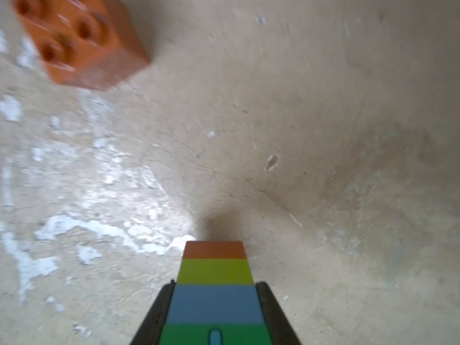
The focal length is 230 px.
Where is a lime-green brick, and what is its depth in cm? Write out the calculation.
Location: (198, 271)
Endpoints: (179, 271), (250, 271)
Span in the image = 250 - 179 = 71 px
Physical span: about 3.0 cm
Distance from the camera = focal length * physical span / span in the image = 230 * 3.0 / 71 = 9.7 cm
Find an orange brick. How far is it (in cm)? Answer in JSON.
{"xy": [74, 18], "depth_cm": 8.6}
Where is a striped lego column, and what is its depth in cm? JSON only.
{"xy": [214, 335], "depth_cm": 6.5}
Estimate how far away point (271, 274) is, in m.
0.147
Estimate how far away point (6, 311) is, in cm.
16.2
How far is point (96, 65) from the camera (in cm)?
9.4
